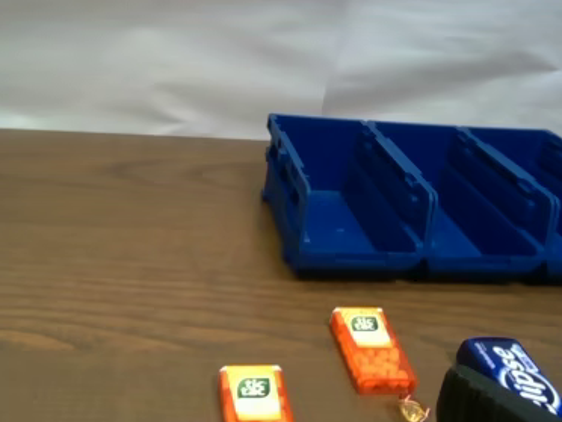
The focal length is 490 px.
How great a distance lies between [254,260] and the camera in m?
0.417

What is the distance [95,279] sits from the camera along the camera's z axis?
14.16 inches

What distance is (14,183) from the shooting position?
1.481 feet

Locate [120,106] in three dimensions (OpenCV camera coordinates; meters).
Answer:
(-0.195, -0.127, 0.573)

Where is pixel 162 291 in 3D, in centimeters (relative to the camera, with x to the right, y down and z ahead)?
(-9.0, 6.1, 36.3)

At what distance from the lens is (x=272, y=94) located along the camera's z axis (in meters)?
0.605

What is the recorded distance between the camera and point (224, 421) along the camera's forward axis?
27.9 centimetres

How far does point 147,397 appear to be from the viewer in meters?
0.281

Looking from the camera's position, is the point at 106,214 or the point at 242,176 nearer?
the point at 106,214

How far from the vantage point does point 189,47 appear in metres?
0.552

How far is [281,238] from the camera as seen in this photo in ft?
1.484

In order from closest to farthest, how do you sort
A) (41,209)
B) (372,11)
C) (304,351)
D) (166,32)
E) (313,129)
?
(304,351)
(41,209)
(313,129)
(166,32)
(372,11)

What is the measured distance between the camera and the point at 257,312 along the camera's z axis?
1.194ft

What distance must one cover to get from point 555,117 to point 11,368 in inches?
28.07

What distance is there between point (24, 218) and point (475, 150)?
0.423 meters

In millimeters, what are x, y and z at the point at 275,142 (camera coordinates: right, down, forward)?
(-6, -61, 449)

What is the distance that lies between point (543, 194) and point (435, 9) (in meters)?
0.274

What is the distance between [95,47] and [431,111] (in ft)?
1.387

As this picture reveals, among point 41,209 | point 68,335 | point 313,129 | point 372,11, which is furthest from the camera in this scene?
point 372,11

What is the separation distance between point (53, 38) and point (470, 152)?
453mm

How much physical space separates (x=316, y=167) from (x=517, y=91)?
31.9 centimetres

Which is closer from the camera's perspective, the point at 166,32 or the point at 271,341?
the point at 271,341

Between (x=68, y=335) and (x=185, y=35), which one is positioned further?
(x=185, y=35)
